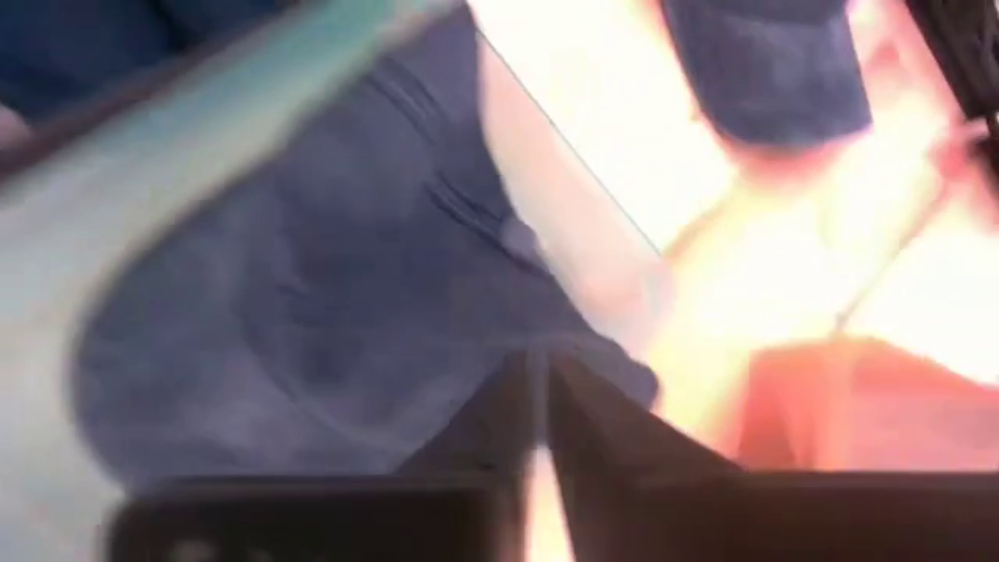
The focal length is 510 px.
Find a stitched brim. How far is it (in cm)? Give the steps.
Position in the image: (771, 71)
Opposite edges: (684, 68), (861, 84)
Size in pixels = sqrt((861 - 684)^2 + (84 - 68)^2) = 178 px
Physical size ≈ 11.9 cm
Distance = focal length * physical size / size in pixels = 510 * 11.9 / 178 = 34.1 cm
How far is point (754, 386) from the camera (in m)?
0.32
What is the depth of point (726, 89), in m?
0.33
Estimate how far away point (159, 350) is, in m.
0.20
